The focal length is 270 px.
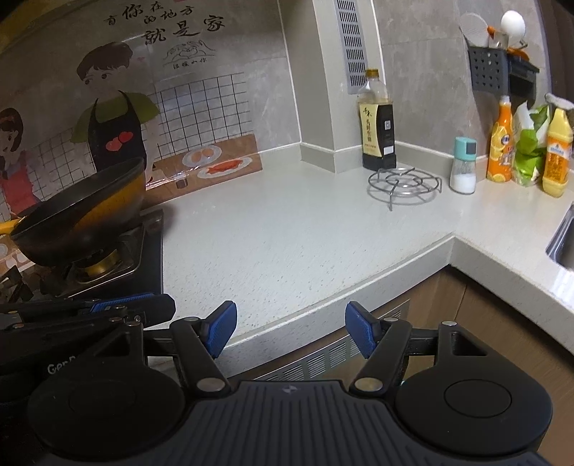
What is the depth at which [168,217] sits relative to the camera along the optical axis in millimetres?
598

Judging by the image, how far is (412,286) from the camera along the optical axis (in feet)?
1.291

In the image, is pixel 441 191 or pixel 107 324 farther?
pixel 441 191

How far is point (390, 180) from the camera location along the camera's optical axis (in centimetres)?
57.8

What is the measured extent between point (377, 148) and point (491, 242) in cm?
37.4

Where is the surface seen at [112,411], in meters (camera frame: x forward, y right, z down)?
(0.040, -0.039, 0.036)

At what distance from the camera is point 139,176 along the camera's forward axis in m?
0.391

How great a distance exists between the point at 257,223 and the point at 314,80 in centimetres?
42.9

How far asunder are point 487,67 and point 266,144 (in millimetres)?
646

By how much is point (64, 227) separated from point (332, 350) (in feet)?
1.425

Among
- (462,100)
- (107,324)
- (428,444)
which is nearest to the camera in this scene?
(428,444)

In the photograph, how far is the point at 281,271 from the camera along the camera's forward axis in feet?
1.175

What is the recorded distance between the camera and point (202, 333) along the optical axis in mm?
93

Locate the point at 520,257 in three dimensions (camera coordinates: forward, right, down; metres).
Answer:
(0.284, 0.338, 0.020)

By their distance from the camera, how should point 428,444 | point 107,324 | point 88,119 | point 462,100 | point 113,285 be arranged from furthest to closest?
point 88,119
point 462,100
point 113,285
point 107,324
point 428,444

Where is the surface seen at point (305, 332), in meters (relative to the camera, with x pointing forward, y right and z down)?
(0.296, 0.018, 0.102)

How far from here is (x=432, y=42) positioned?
16.46 inches

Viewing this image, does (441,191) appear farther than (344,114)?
No

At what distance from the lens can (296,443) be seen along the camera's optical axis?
0.130ft

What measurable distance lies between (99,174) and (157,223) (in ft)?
0.639

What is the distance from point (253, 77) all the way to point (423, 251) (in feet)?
2.145

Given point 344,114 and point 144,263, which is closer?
point 144,263

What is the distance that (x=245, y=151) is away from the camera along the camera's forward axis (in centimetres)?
75.4
